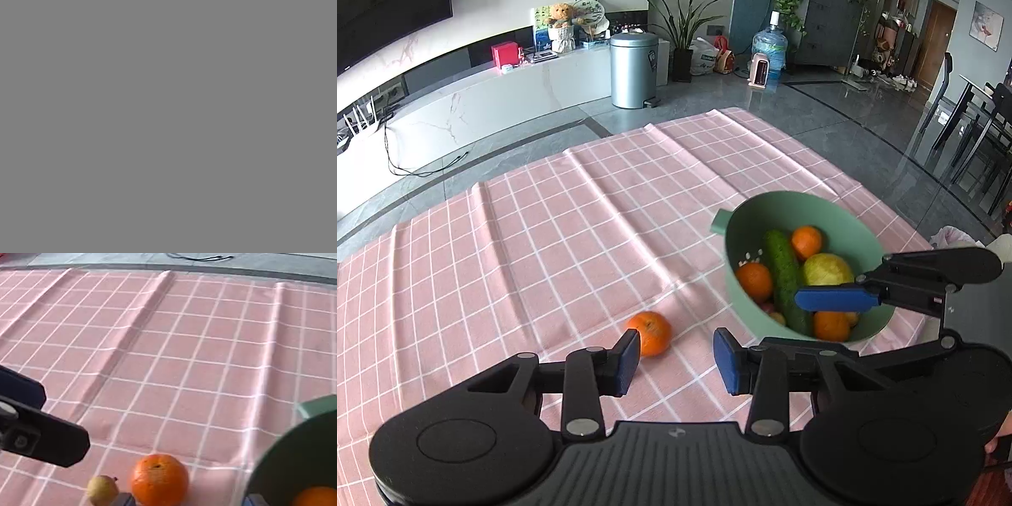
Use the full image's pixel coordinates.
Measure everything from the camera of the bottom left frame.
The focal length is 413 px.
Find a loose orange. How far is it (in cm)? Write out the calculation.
Location: (160, 482)
Opposite edges: (129, 482), (189, 482)
Apparent size = 189 - 129 = 60 px
Actual size: about 4.4 cm
Depth = focal length * actual size / apparent size = 413 * 4.4 / 60 = 30.3 cm
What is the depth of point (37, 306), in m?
0.565
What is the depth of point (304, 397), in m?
0.397
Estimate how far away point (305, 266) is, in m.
1.576
